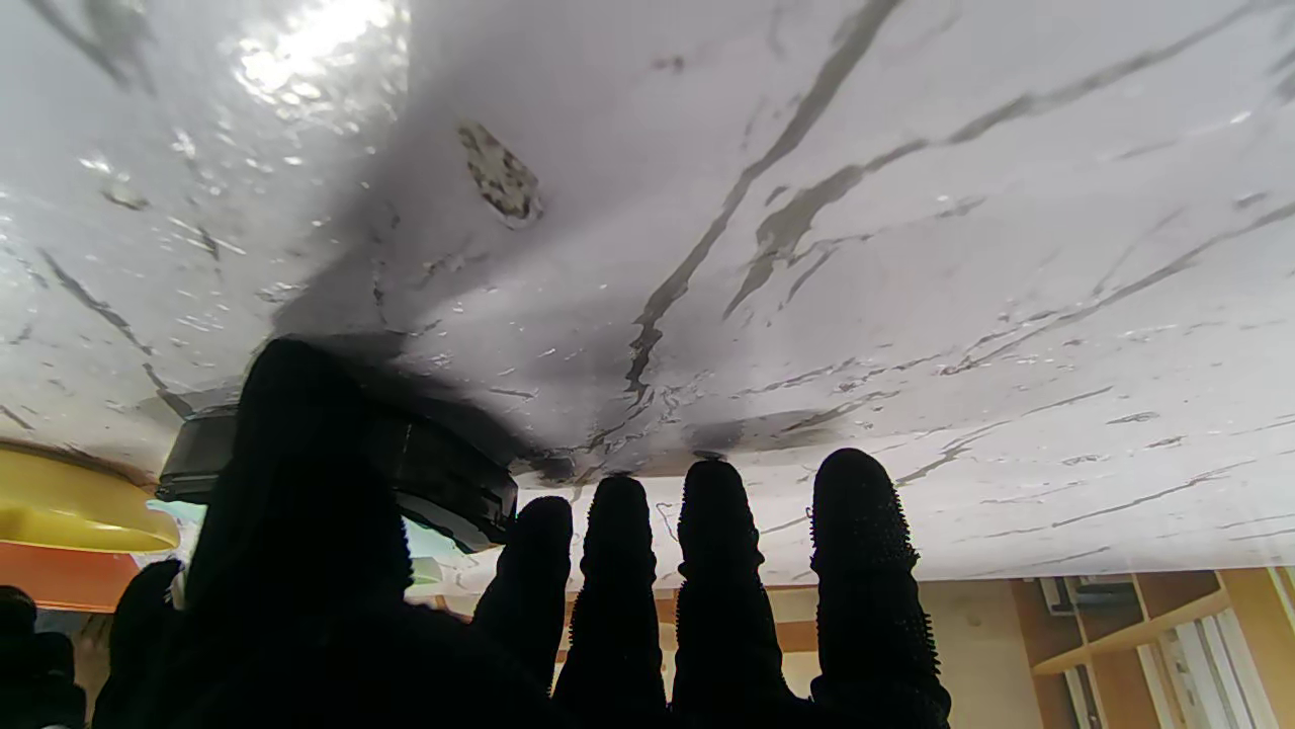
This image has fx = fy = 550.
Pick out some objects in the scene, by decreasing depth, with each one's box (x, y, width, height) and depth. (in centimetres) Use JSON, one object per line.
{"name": "wooden shelf", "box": [1012, 580, 71, 85], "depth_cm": 35.1}
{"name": "wooden shelf", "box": [1077, 602, 67, 41], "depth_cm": 33.9}
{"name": "wooden shelf", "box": [1033, 590, 196, 85], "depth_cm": 32.7}
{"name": "wooden shelf", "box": [1134, 571, 86, 48], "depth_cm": 32.7}
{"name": "orange container", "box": [0, 543, 138, 70], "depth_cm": 29.6}
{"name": "yellow bowl", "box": [0, 446, 179, 107], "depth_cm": 15.8}
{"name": "black plastic object", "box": [156, 407, 361, 146], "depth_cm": 12.5}

